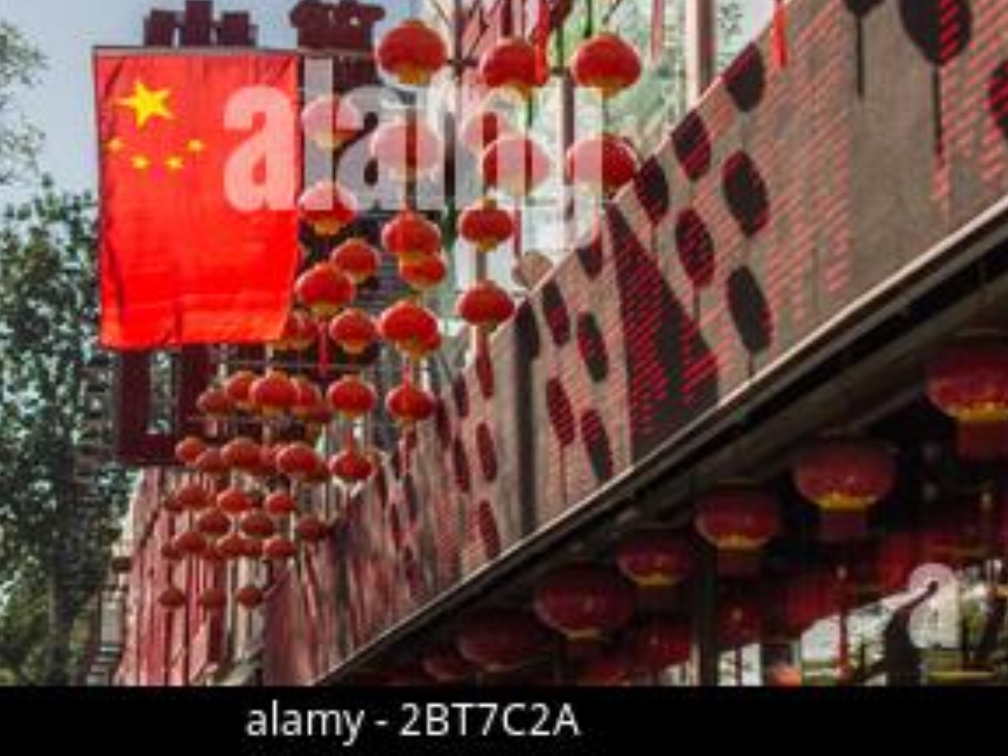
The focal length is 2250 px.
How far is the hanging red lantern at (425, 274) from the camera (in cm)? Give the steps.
Endpoints: (397, 272), (447, 272)
Physical size ≈ 32.3 cm
Apparent size = 447 - 397 = 50 px
Distance from the camera = focal length · physical size / apparent size = 2250 · 32.3 / 50 = 1453.5 cm
